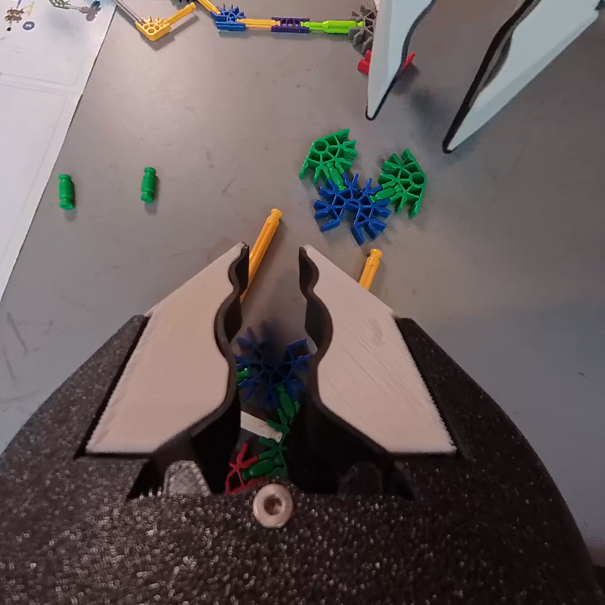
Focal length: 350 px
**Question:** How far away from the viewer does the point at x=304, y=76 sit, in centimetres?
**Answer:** approximately 19.5 cm

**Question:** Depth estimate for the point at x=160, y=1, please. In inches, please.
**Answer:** approximately 7.8 in

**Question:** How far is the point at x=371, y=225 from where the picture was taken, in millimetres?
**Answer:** approximately 173 mm

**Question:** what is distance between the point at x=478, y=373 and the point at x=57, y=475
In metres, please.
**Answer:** approximately 0.165 m

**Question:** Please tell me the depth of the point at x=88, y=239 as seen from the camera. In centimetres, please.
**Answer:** approximately 16.4 cm

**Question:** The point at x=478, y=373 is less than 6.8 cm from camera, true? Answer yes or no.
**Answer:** no

